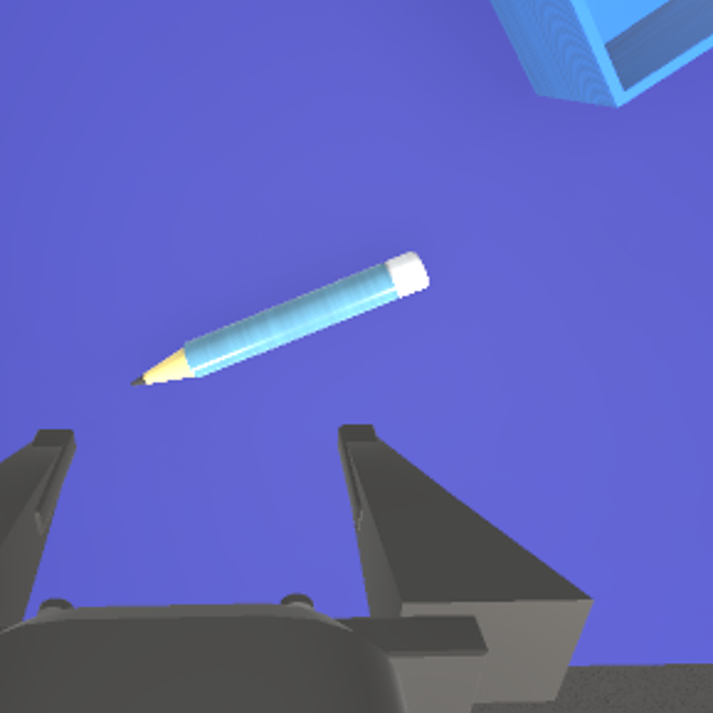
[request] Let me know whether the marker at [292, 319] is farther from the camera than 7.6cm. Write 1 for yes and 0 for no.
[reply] 1
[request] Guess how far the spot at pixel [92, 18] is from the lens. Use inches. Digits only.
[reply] 5.2
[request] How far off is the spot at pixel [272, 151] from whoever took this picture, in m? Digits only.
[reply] 0.167
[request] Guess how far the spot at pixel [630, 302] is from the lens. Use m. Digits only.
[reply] 0.229
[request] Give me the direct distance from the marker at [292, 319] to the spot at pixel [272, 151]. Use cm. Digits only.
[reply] 5.9
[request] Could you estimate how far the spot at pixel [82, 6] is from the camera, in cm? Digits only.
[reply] 13.1
